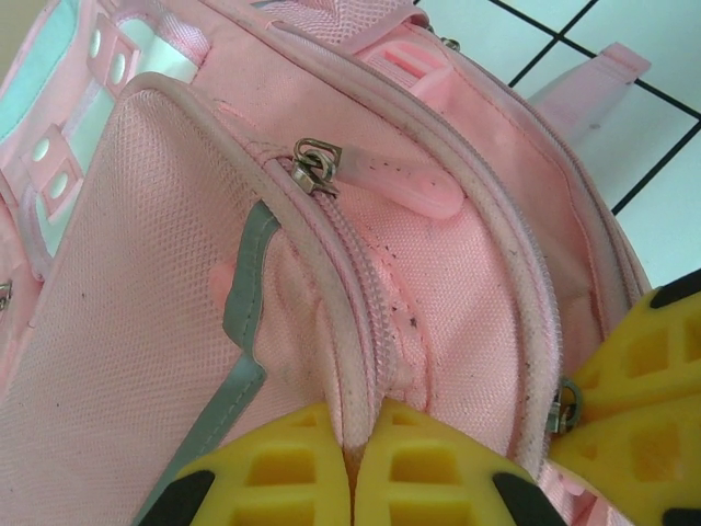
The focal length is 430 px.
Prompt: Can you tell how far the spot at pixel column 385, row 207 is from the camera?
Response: roughly 0.10m

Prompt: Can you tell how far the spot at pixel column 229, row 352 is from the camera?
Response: roughly 0.11m

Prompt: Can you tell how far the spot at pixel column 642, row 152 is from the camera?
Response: roughly 0.25m

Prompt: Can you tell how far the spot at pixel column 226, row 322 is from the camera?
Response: roughly 0.10m

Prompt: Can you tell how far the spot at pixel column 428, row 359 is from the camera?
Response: roughly 0.09m

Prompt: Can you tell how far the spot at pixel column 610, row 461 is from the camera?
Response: roughly 0.08m

